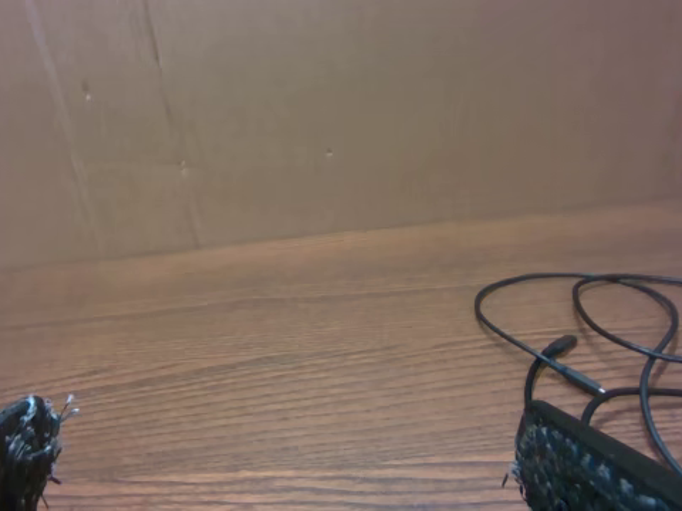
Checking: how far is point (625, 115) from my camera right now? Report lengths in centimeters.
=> 60.5cm
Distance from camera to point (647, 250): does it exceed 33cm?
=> Yes
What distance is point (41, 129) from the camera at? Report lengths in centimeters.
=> 56.1cm
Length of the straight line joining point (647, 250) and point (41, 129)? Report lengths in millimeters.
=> 735mm
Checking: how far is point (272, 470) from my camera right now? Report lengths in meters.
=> 0.300m
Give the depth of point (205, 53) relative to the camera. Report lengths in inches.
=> 21.2in
